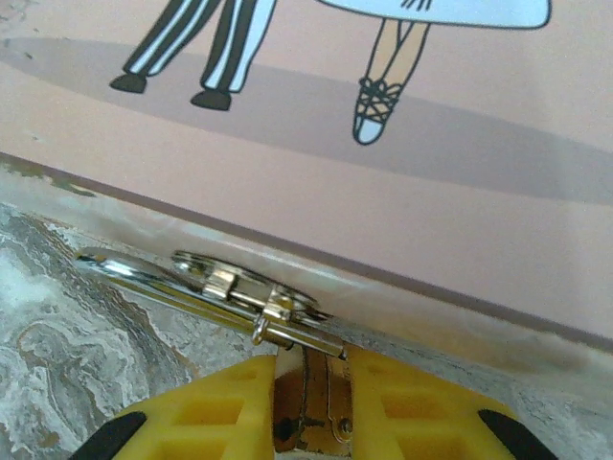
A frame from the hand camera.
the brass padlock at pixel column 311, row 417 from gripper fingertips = 16mm
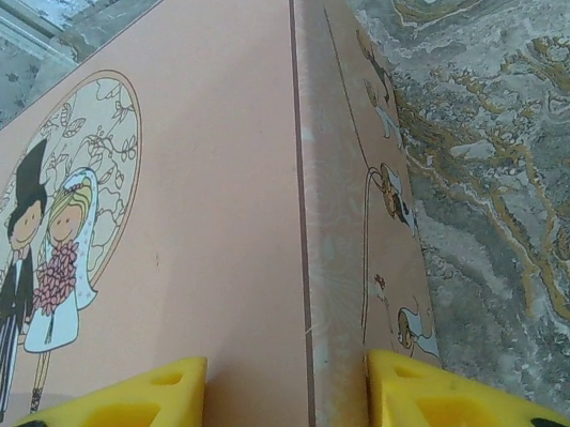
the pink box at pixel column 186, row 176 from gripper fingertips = 62mm
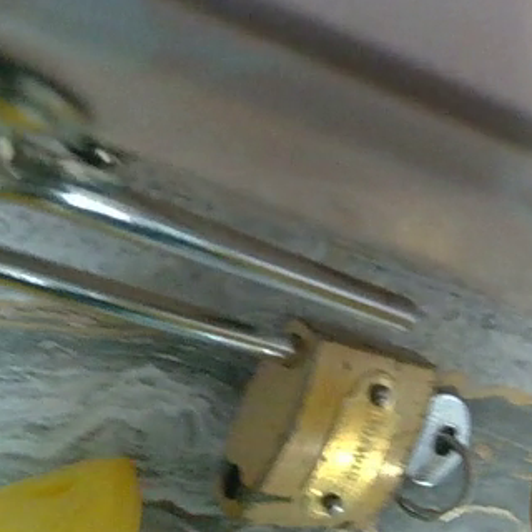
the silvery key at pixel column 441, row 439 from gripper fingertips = 30mm
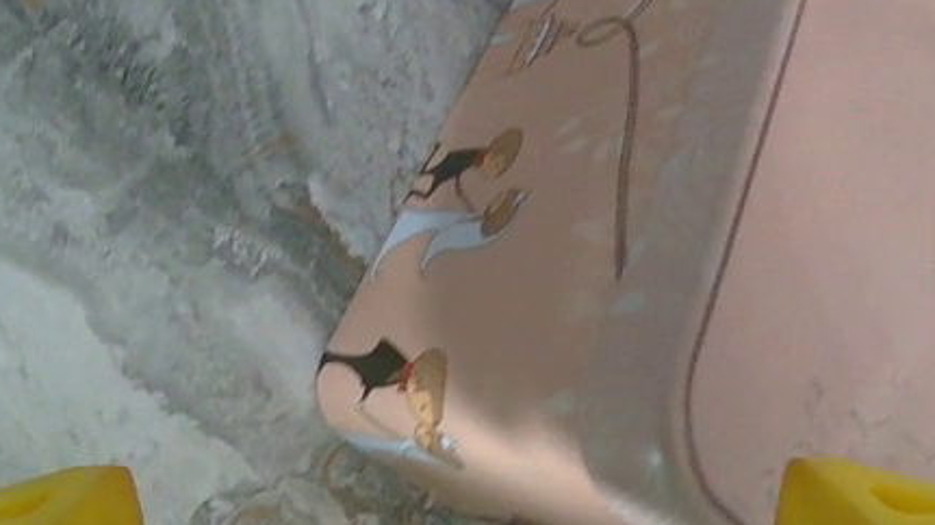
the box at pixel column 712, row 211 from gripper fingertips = 58mm
